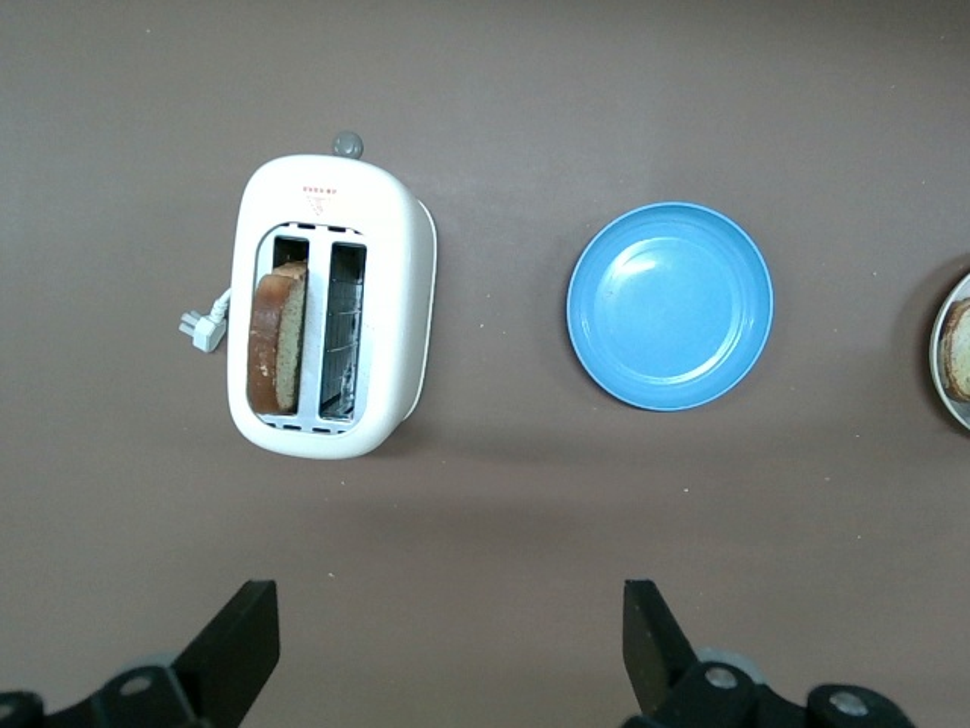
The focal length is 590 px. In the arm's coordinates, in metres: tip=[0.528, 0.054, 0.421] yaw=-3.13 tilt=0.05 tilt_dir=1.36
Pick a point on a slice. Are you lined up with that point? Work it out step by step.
Slice: pixel (275, 325)
Going straight down, the gripper lands at: (485, 372)
Offset right in the picture: about -0.130 m
Offset up in the picture: about 0.064 m
Picture right, in the arm's axes = (cos(yaw), sin(yaw)) = (cos(-3.13), sin(-3.13)) = (-1.000, -0.012)
Picture up, in the arm's axes = (-sin(yaw), cos(yaw)) = (0.012, -1.000)
Move = offset right * picture right + offset up * picture up = -0.130 * (-1.000, -0.012) + 0.064 * (0.012, -1.000) = (0.131, -0.062) m
Goal = tip + move = (0.528, 0.054) + (0.131, -0.062) = (0.659, -0.008) m
Distance to move = sqrt(0.131^2 + (-0.062)^2) = 0.145 m
Lined up (within 0.02 m)? 0.145 >= 0.02, so no
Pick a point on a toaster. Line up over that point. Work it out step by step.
Toaster: pixel (335, 216)
Going straight down, the gripper lands at: (485, 372)
Offset right in the picture: about -0.098 m
Offset up in the picture: about 0.136 m
Picture right, in the arm's axes = (cos(yaw), sin(yaw)) = (cos(-3.13), sin(-3.13)) = (-1.000, -0.012)
Picture up, in the arm's axes = (-sin(yaw), cos(yaw)) = (0.012, -1.000)
Move = offset right * picture right + offset up * picture up = -0.098 * (-1.000, -0.012) + 0.136 * (0.012, -1.000) = (0.100, -0.135) m
Goal = tip + move = (0.528, 0.054) + (0.100, -0.135) = (0.628, -0.081) m
Distance to move = sqrt(0.100^2 + (-0.135)^2) = 0.168 m
Lined up already (within 0.02 m)? 0.168 >= 0.02, so no
